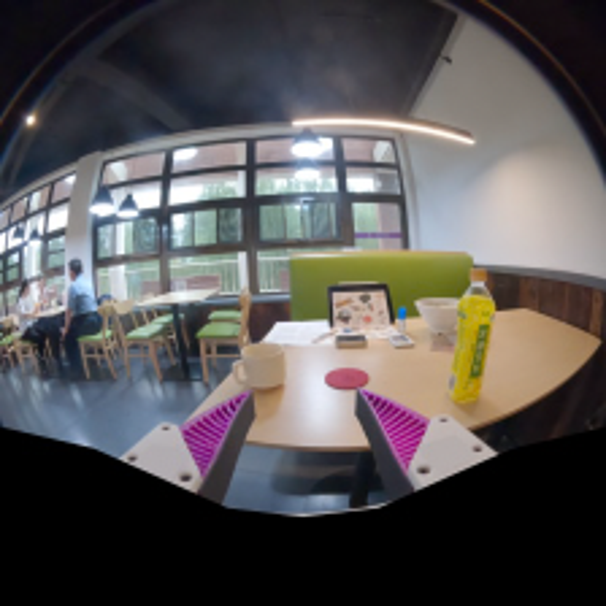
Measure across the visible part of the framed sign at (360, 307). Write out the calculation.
True size ≈ 25.2 cm
Edge pixels: (328, 307), (390, 307)
Apparent size = 390 - 328 = 62 px
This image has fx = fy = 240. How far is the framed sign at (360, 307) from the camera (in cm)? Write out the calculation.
Depth = focal length * true size / apparent size = 240 * 25.2 / 62 = 97.5 cm
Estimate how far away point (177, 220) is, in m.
3.107
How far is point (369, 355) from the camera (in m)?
0.593
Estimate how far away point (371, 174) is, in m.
3.162
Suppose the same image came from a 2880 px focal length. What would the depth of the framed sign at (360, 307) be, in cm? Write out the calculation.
Depth = focal length * true size / apparent size = 2880 * 25.2 / 62 = 1170.6 cm
